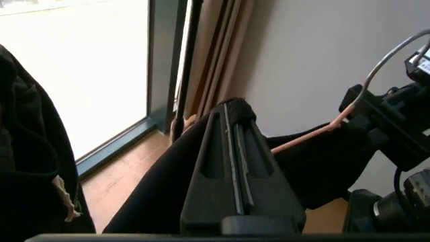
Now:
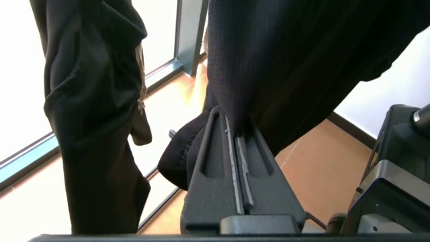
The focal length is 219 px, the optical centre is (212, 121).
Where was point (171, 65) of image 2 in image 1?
[144, 123]
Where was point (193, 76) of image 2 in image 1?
[166, 134]
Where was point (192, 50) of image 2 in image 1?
[165, 107]
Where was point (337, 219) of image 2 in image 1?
out of view
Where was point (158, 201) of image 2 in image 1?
out of view
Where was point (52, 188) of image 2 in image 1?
out of view
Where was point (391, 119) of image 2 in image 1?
[353, 210]
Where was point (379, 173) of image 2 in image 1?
out of view
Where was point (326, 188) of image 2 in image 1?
out of view
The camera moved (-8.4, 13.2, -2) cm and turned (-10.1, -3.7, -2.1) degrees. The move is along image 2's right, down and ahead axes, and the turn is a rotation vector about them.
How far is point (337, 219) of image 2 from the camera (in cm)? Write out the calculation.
Same point in image 1: out of view, so can't triangulate
Depth ≈ 48.5 cm
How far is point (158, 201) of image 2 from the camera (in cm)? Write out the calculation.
Same point in image 1: out of view, so can't triangulate
Depth ≈ 109.6 cm
